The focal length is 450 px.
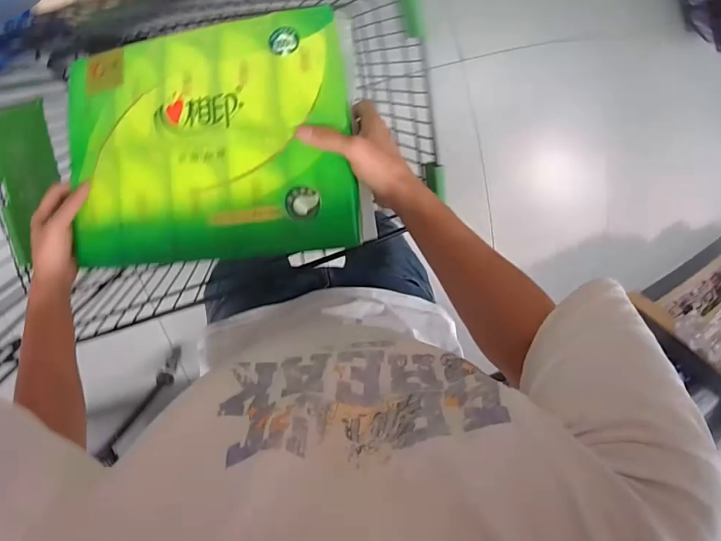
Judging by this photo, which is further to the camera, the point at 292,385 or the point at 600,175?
the point at 600,175

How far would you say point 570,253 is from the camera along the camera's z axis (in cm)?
166.9

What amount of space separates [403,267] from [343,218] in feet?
0.979

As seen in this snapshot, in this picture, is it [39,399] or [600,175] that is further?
[600,175]

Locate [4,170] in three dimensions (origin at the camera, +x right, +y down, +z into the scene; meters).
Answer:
(-0.527, -0.142, 0.505)

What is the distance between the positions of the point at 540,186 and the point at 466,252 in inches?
49.91

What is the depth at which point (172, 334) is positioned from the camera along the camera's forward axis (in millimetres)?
1364

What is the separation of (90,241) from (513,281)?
17.57 inches

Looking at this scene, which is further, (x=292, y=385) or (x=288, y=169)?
(x=288, y=169)

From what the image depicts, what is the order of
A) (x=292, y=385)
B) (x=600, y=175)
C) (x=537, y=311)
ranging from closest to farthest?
(x=292, y=385), (x=537, y=311), (x=600, y=175)

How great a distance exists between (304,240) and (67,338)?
277mm

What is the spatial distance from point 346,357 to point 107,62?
421 millimetres

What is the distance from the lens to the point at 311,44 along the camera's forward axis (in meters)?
0.426

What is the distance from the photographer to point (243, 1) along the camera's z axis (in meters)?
1.032

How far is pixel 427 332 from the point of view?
62.1 centimetres

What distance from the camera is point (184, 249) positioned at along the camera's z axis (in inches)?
17.58

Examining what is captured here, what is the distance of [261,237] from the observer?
1.463ft

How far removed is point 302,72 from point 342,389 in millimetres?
313

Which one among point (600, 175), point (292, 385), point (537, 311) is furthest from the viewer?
point (600, 175)

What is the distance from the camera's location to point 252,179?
43.6 centimetres

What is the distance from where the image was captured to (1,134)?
490mm

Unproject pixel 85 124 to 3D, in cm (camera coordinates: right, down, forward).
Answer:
(-31.0, -16.5, 42.4)

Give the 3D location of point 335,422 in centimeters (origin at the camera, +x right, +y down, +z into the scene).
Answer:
(-1.4, 10.2, 29.2)
